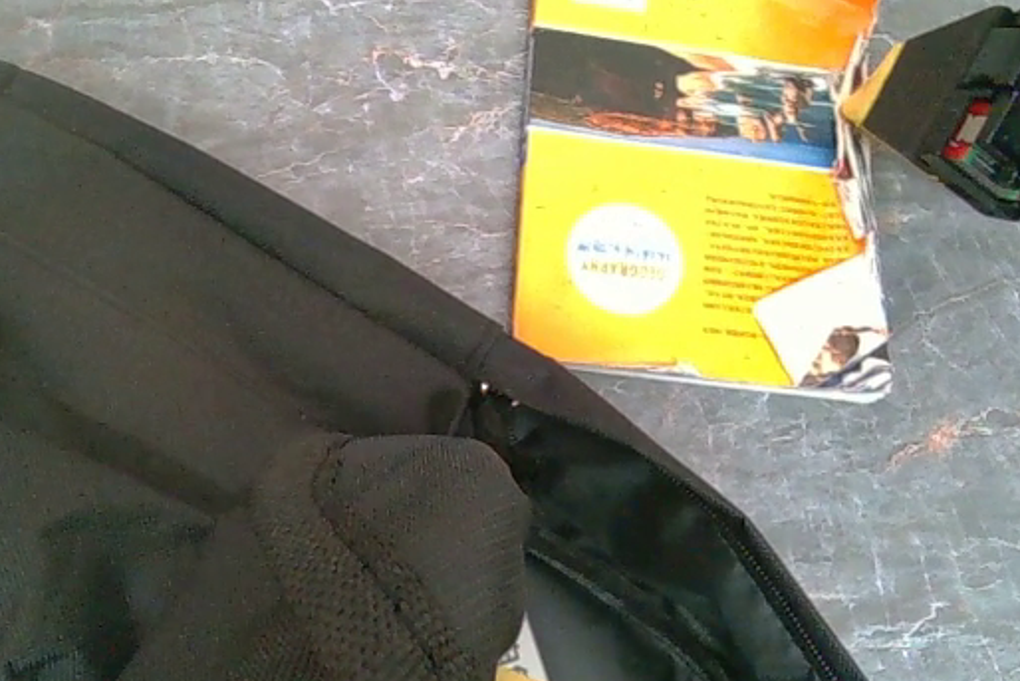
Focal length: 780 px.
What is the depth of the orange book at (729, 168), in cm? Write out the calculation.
Actual size ~ 16.1 cm
Edges: (524, 161), (865, 174)
Apparent size = sqrt((865 - 524)**2 + (174 - 161)**2) = 341 px
Distance from the camera = focal length * actual size / apparent size = 780 * 16.1 / 341 = 36.8 cm
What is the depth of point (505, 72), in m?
0.356
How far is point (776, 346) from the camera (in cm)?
33.7
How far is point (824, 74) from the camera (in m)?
0.365
